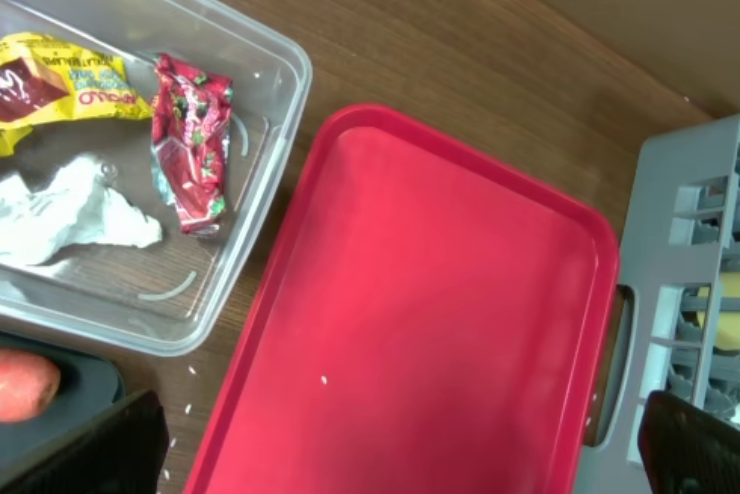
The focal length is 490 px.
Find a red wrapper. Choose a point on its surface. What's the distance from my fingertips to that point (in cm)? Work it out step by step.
Where the fingertips would meet: pixel (401, 416), depth ≈ 9.5 cm
Red wrapper: pixel (192, 138), depth ≈ 32.8 cm
Ahead = object depth − fingertip depth = 32.8 − 9.5 = 23.3 cm
Right of the fingertips ≈ -14.3 cm
Down from the fingertips ≈ -10.4 cm
Total distance = √(ahead² + right² + down²) = √(23.3² + (-14.3)² + (-10.4)²) = 29.2 cm
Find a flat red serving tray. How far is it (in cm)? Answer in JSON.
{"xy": [407, 257], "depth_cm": 39.4}
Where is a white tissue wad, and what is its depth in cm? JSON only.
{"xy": [61, 213], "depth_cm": 29.6}
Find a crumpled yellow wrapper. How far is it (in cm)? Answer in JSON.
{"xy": [29, 82], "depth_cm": 27.0}
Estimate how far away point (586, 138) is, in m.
0.482
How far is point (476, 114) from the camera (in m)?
0.436
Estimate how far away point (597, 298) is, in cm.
45.5
